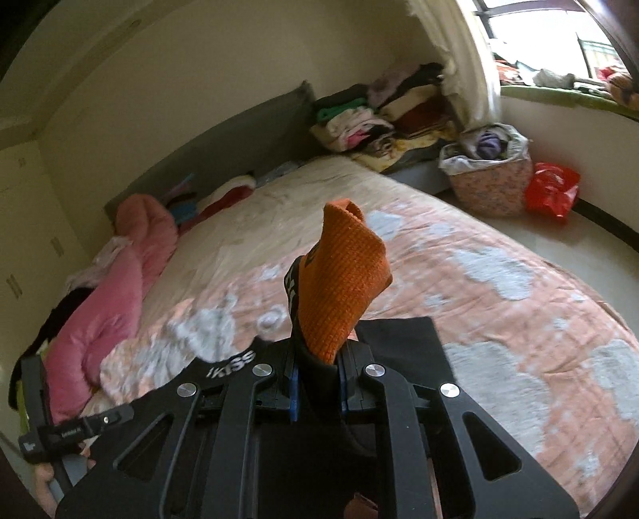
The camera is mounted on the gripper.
The depth at the spot at [499, 394] is 16 cm.
The actual distance between the spot at [256, 185] and the spot at [124, 199] is close to 131 cm.
The z-distance from the camera to the spot at [496, 93] is 87 cm.
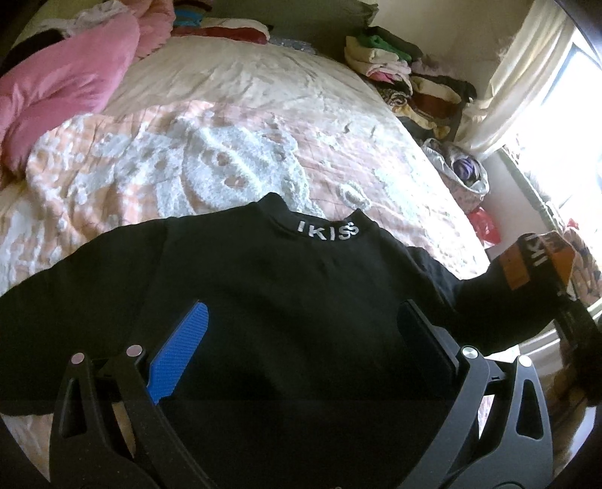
The depth at the spot at [143, 278] is 16 cm.
The actual distance between the spot at [143, 278] and the spot at [246, 368] is close to 12 cm.
The z-distance from the camera to the spot at [218, 62] is 60 cm.
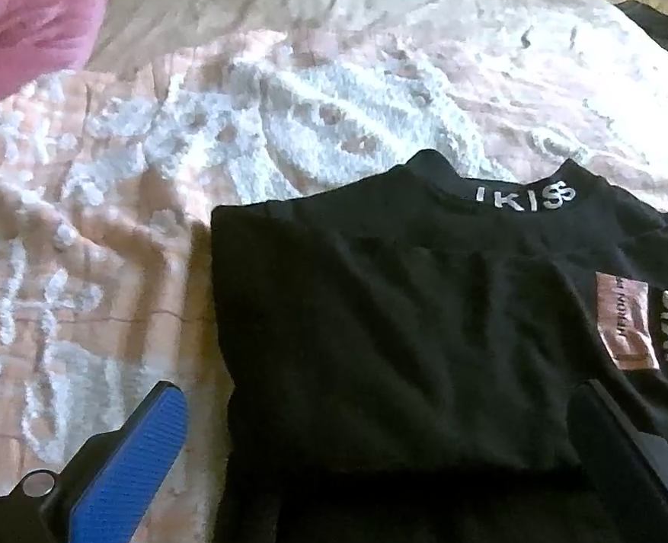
The depth at the spot at [89, 31] is 46 cm.
The actual distance between the spot at [283, 370] and the spot at [263, 228] is close to 10 cm.
The z-distance from the camera to the spot at [458, 89] is 44 cm.
